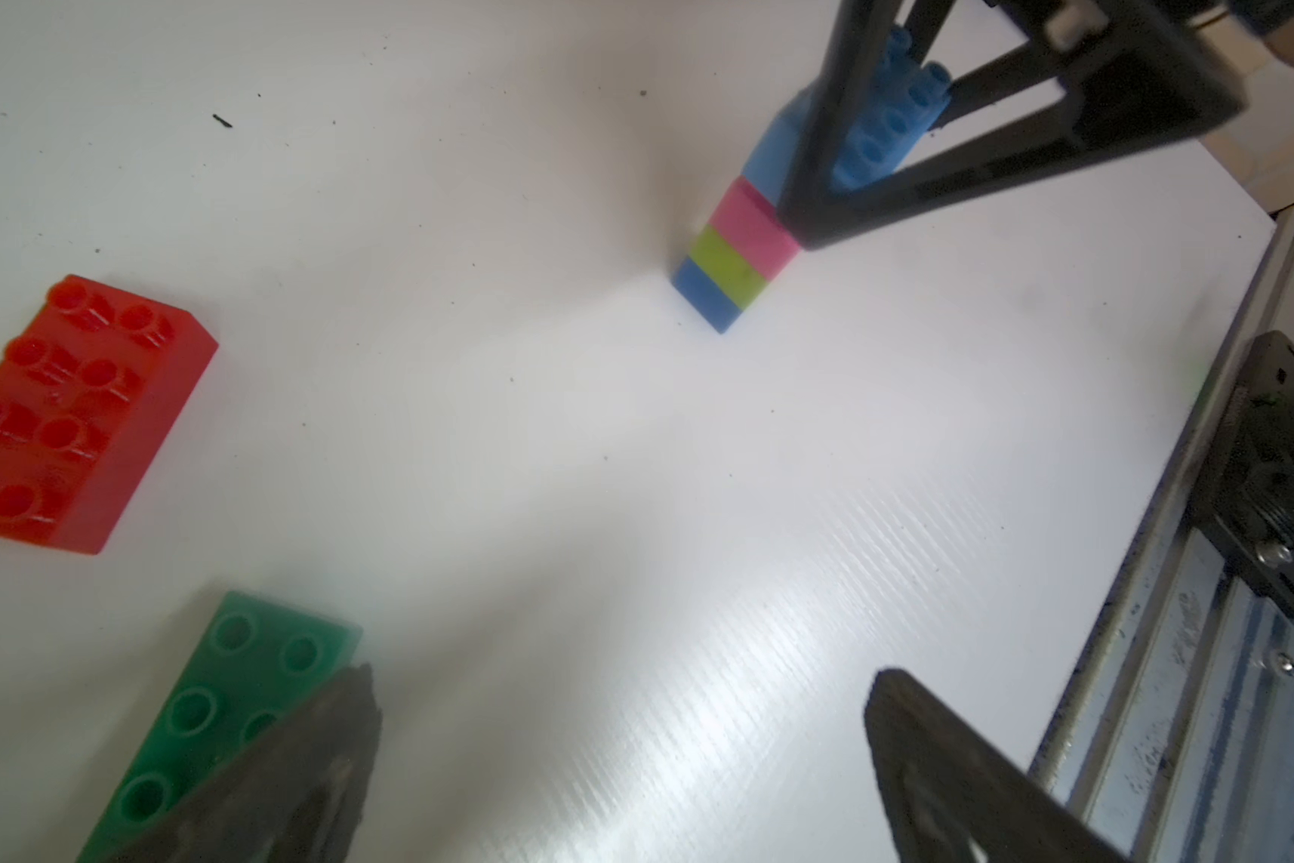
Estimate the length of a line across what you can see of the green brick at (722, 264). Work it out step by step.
True span ≈ 3.1 cm
Edge pixels: (697, 239), (755, 297)
Span in pixels = sqrt((755 - 697)^2 + (297 - 239)^2) = 82 px
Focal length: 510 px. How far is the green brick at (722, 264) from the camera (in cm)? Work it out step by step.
Distance = focal length * true span / span in pixels = 510 * 3.1 / 82 = 19.3 cm
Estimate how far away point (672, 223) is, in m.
0.229
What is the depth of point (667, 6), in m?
0.277
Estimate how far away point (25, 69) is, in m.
0.170
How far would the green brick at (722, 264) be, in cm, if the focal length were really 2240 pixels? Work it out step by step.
Distance = focal length * true span / span in pixels = 2240 * 3.1 / 82 = 84.7 cm
